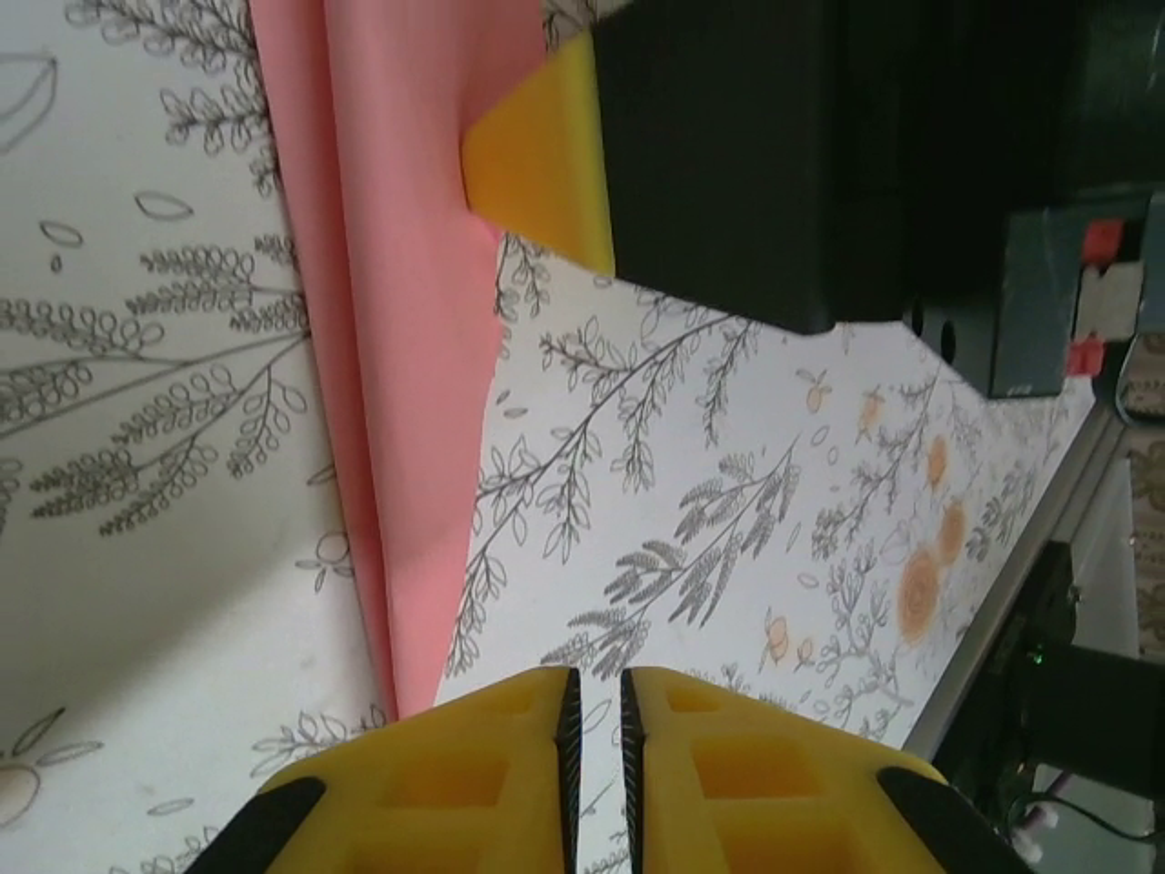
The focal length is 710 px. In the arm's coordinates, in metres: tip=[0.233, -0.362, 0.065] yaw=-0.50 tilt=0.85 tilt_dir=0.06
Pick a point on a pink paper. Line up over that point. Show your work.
Pink paper: at (377, 82)
Where the gripper would land: (416, 622)
Error right in the picture ≈ -0.010 m
Error up in the picture ≈ 0.090 m
Picture right, in the arm's axes = (cos(yaw), sin(yaw)) = (cos(-0.50), sin(-0.50)) = (0.878, -0.479)
Picture up, in the arm's axes = (-sin(yaw), cos(yaw)) = (0.479, 0.878)
Move = error right × picture right + error up × picture up = -0.010 × (0.878, -0.479) + 0.090 × (0.479, 0.878) = (0.034, 0.084) m
Target = tip + move = (0.233, -0.362) + (0.034, 0.084) = (0.267, -0.278) m
Length of the move = √(0.034² + 0.084²) = 0.091 m
Lined up before moving (within 0.02 m)? 0.091 ≥ 0.02, so no
